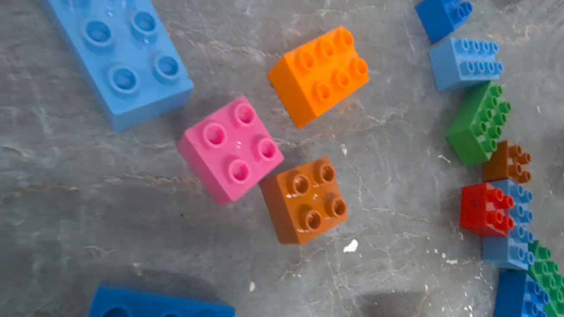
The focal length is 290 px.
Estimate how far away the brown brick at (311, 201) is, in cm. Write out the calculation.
Physical size ≈ 3.6 cm
Endpoints: (270, 216), (340, 191)
Size in the image = √((340 - 270)² + (216 - 191)²) = 74 px
Distance = focal length × physical size / size in the image = 290 × 3.6 / 74 = 14.1 cm
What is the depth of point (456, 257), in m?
0.218
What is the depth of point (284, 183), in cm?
13.0
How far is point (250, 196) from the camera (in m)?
0.141
